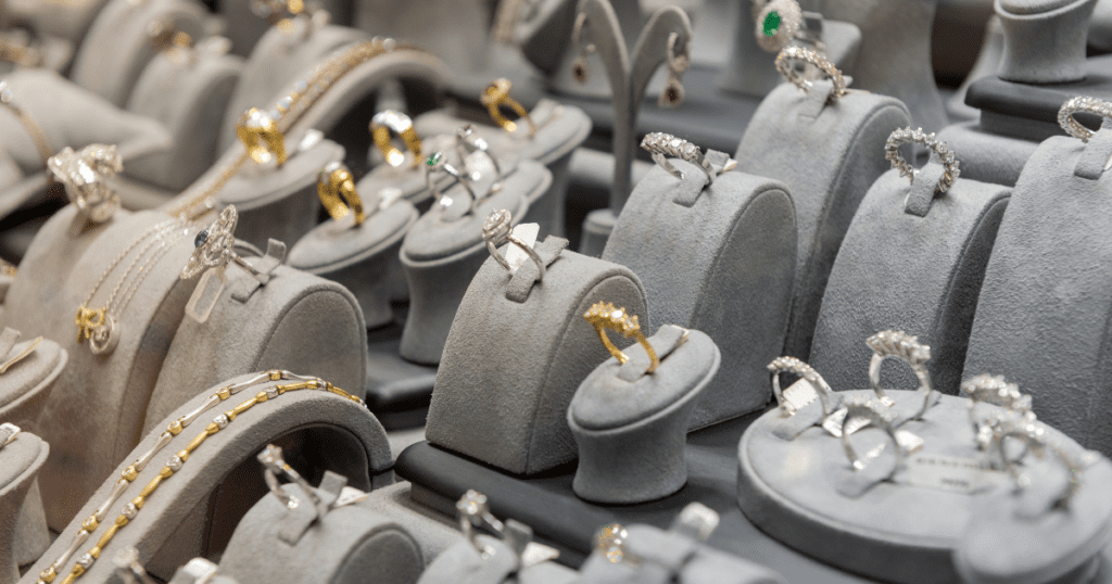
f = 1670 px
Q1. Need depth of the silver ring seen at 216,245 from the camera. Report lengths in cm.
A1. 44.8 cm

Q2. Which of the pave diamond ring seen at 927,142 and the earring seen at 675,74 is at the front, depth-wise?
A2. the pave diamond ring

Q3. What's the camera's distance to the ring seen at 679,151 (cm)?
A3. 43.0 cm

Q4. Kindly provide the distance between the earring seen at 675,74 and the pave diamond ring seen at 927,142. Report lengths in cm.
A4. 14.3 cm

Q5. Estimate the camera's range to the suede display block seen at 819,177. Report lengths in cm.
A5. 46.5 cm

Q6. For this image, is the surface at 710,440 less than 20 cm away from the camera?
A6. no

Q7. Work out which of the surface at 138,244 and the surface at 1059,380 is closer to the camera.
A7. the surface at 1059,380

Q8. camera to the surface at 50,274 distance pls
Report lengths in cm.
A8. 50.3 cm

